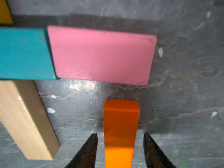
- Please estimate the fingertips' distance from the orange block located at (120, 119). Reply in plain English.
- Straight-line range from the fingertips to the orange block located at (120, 119): 0.030 m.
